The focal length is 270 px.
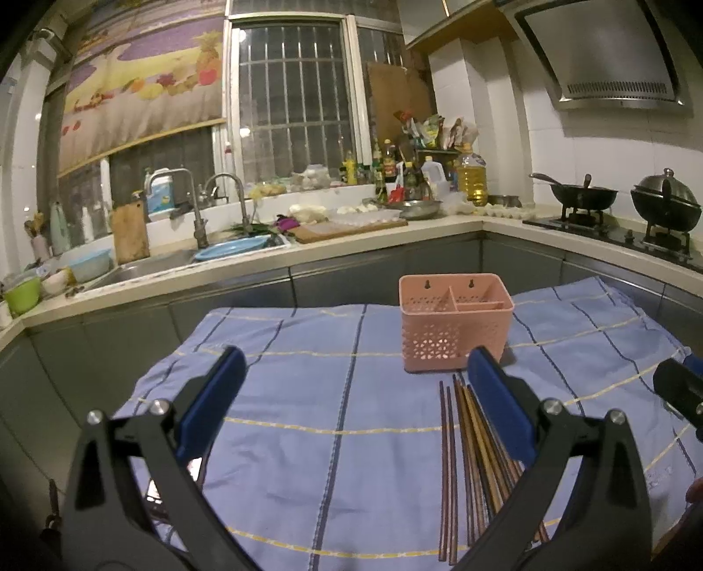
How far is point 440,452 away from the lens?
9.76 inches

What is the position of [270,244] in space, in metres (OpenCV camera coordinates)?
(-0.272, -0.105, 0.834)

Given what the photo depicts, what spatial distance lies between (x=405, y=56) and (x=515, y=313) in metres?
1.724

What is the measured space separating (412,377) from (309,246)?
517 mm

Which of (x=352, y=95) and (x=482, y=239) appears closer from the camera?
(x=482, y=239)

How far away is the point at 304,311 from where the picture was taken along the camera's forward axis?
594 mm

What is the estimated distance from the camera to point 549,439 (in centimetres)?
5.0

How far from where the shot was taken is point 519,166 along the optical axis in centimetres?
113.2

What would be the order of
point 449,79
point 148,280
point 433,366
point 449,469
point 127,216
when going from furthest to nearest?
1. point 449,79
2. point 127,216
3. point 148,280
4. point 433,366
5. point 449,469

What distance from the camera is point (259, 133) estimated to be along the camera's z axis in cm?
125.3

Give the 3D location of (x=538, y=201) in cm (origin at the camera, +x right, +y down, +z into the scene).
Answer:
(97.4, -40.9, 117.5)

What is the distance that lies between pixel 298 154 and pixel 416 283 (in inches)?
49.28

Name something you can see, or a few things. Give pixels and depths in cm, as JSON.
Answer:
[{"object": "sink", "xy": [144, 264], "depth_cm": 86.9}, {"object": "holder", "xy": [454, 327], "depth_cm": 34.6}, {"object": "cutting board", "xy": [346, 228], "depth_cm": 88.4}, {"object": "chopsticks", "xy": [470, 461], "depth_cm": 22.6}]

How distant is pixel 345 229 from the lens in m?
0.886

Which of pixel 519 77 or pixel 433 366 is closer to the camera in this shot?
pixel 433 366

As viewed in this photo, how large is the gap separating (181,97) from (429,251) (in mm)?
1359

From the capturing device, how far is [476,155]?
1.090 meters

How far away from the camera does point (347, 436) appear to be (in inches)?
11.15
